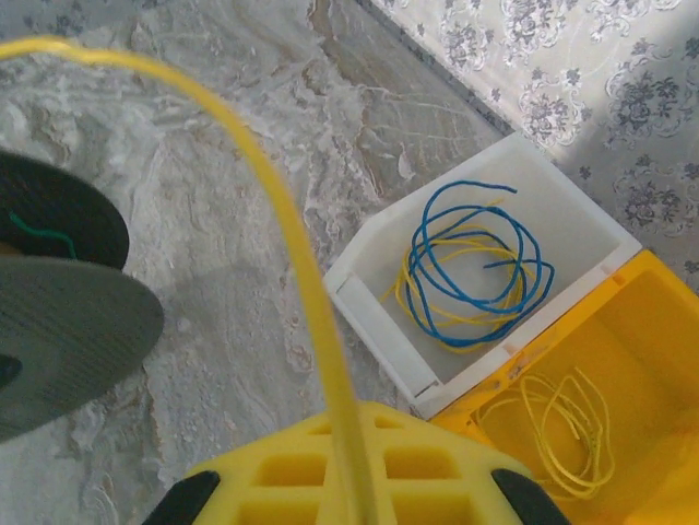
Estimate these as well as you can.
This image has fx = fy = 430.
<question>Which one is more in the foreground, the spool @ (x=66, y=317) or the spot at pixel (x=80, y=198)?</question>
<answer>the spool @ (x=66, y=317)</answer>
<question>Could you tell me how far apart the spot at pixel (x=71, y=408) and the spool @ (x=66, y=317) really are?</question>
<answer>12.0 centimetres</answer>
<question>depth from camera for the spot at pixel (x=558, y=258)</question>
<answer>32.3 centimetres</answer>
